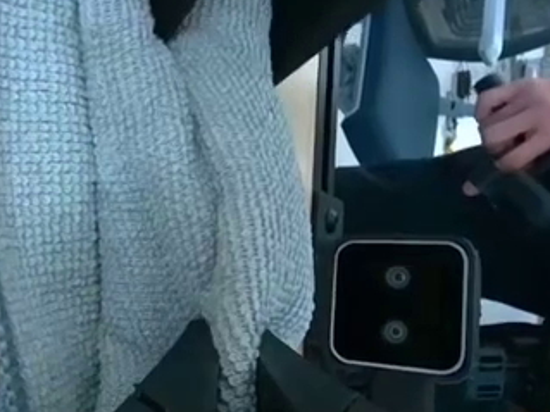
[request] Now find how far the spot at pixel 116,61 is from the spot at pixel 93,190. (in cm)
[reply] roughly 2.5 cm
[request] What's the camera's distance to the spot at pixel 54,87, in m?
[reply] roughly 0.098 m
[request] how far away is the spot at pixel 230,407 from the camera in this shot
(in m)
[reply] roughly 0.088 m
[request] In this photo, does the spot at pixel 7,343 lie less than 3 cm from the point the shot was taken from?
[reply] no
